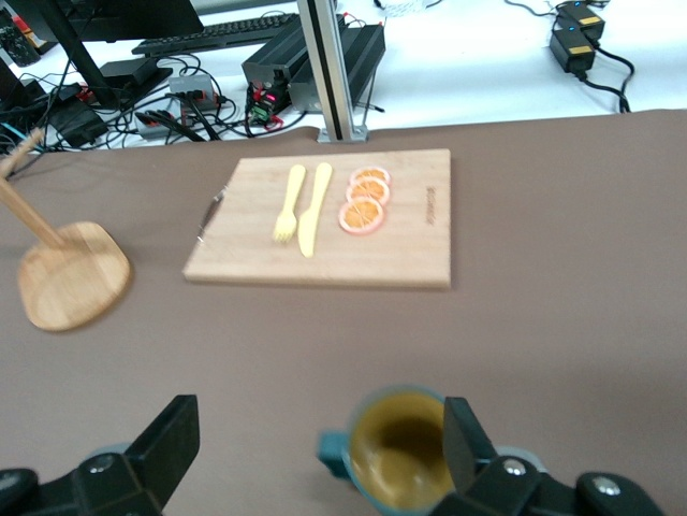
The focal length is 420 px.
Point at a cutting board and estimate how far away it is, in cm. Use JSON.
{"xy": [323, 259], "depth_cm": 50.0}
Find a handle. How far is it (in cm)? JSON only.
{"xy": [331, 453], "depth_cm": 30.2}
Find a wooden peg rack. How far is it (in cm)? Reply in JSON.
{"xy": [70, 274], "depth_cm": 57.4}
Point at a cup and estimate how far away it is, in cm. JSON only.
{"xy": [397, 463], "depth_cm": 31.2}
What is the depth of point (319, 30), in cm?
54.6
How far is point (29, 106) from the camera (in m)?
0.92
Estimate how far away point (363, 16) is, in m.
1.04
